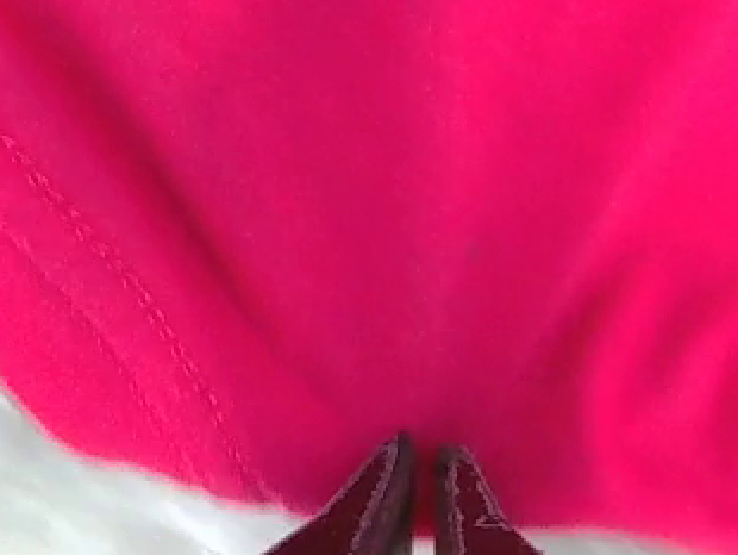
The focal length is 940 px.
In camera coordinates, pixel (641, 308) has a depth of 14.5cm.
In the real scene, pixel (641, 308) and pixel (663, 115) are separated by 3.1cm, point to point.
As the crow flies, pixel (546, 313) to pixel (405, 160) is 3.3cm.
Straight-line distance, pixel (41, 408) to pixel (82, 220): 3.4cm.
